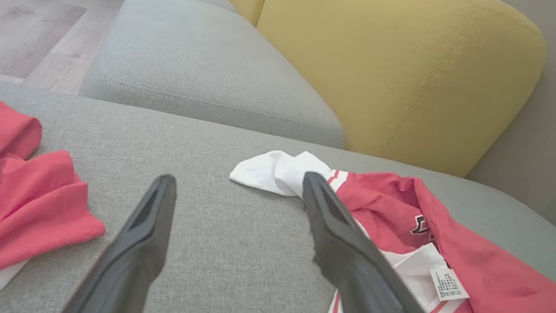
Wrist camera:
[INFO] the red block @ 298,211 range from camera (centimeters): Not found
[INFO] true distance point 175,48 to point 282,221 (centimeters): 53.1
